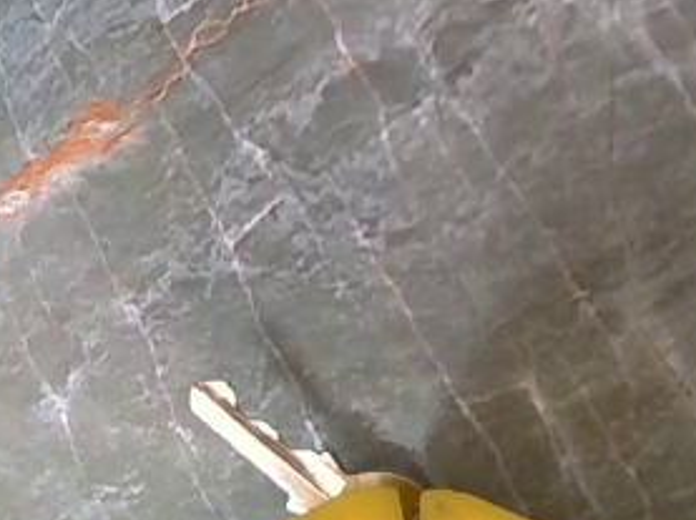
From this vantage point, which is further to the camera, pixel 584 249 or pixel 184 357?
pixel 184 357

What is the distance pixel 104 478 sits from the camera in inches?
5.02

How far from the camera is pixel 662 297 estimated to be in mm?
78

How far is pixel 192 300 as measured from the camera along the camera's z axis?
110mm

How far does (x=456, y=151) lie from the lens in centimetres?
8.6

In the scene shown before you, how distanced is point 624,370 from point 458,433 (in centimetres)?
1.9

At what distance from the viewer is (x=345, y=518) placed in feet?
0.28

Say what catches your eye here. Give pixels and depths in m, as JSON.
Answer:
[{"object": "key", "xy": [257, 448], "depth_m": 0.110}]

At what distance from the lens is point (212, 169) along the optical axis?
0.10 m

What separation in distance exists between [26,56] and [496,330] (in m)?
0.07

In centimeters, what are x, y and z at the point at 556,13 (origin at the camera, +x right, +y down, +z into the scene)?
(1.7, -2.0, 7.7)

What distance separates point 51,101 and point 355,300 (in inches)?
1.79

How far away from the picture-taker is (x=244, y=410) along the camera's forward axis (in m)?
0.11

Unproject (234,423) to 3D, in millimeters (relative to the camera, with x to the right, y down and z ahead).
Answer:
(-12, 18, 111)

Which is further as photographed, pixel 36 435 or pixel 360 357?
pixel 36 435

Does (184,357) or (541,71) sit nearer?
(541,71)

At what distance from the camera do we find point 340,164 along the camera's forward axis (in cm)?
9.3

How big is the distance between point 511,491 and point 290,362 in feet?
0.09
